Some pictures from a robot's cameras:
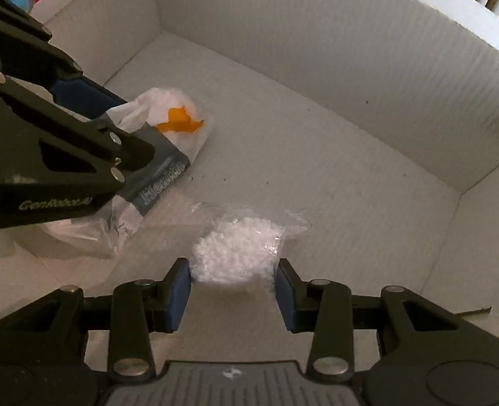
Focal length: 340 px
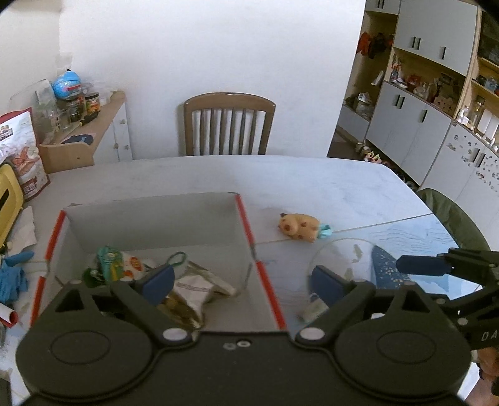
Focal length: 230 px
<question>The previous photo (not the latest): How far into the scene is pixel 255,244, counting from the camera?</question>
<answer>I'd estimate 5.6 in.</answer>
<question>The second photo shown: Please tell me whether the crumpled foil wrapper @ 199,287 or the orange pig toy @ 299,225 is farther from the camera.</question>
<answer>The orange pig toy is the farther one.</answer>
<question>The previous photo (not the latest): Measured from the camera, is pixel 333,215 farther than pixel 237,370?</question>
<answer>Yes</answer>
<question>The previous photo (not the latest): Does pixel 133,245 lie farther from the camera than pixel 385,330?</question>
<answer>Yes</answer>
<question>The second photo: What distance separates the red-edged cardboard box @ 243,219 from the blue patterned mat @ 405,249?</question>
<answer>roughly 16.0 in</answer>
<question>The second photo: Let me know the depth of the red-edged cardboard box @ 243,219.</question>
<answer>It's roughly 12.2 in from the lens.</answer>
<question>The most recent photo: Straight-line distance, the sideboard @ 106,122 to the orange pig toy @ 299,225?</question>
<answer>Close to 29.9 in.</answer>
